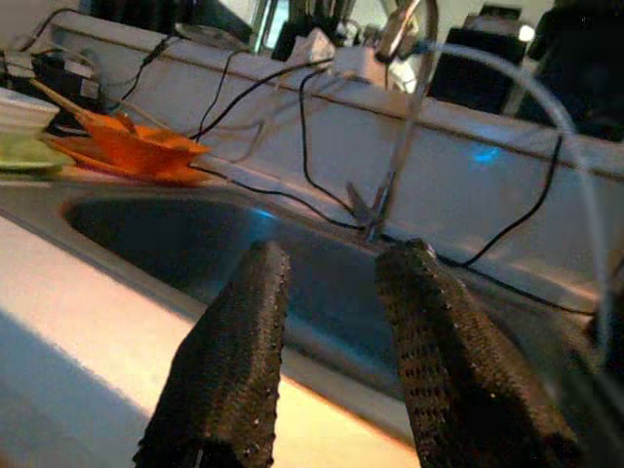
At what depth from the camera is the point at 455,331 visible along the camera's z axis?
6.6 centimetres

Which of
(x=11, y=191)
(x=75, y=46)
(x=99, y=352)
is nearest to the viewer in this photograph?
(x=99, y=352)

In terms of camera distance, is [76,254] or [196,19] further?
[196,19]

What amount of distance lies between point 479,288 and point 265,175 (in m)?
0.419

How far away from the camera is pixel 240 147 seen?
0.762m

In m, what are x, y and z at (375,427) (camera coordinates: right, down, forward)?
(0.030, 0.095, 0.187)

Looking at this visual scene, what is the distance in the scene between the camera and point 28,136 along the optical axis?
17.06 inches

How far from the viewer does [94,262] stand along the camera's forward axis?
26.8 cm

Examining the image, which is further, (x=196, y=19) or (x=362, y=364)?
(x=196, y=19)

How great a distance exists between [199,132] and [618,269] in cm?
72.6

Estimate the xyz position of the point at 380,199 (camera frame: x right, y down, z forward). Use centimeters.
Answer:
(10.4, -4.5, 60.2)

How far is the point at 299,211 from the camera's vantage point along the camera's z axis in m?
0.692

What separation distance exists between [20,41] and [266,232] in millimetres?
779

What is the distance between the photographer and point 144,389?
0.548ft

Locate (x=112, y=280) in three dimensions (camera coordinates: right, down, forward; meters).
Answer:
(-0.128, 0.033, 0.251)

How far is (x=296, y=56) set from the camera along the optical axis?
0.729 meters

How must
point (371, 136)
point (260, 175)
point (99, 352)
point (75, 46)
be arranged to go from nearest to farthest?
1. point (99, 352)
2. point (371, 136)
3. point (260, 175)
4. point (75, 46)

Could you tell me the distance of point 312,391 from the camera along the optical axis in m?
0.199

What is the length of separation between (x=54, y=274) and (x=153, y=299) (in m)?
0.061

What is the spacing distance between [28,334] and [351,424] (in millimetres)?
155

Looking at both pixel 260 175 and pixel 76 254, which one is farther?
pixel 260 175

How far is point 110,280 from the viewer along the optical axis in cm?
25.0

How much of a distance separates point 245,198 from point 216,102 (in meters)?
0.225
